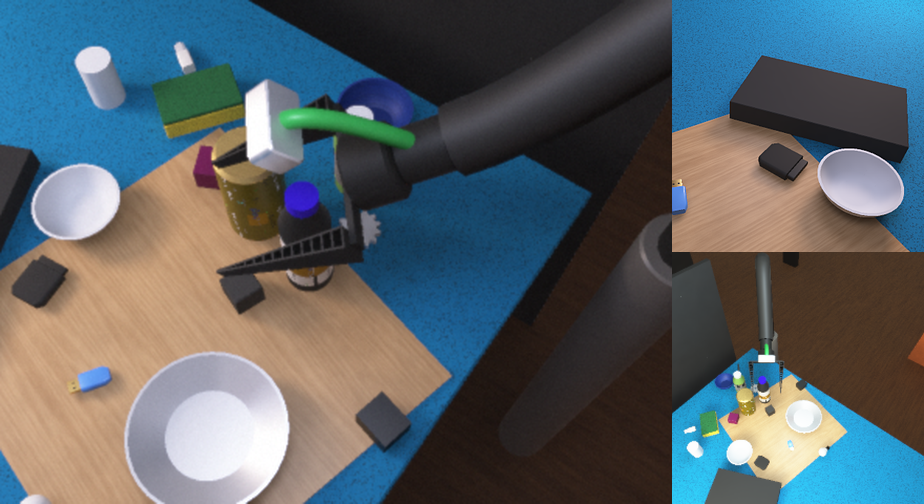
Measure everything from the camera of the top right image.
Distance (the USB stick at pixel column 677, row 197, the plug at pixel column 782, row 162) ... 4.8 inches
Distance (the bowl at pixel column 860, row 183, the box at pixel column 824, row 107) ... 4.5 inches
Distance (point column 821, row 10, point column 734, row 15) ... 8.5 inches
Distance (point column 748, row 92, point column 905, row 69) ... 12.9 inches
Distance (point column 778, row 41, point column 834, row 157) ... 13.4 inches
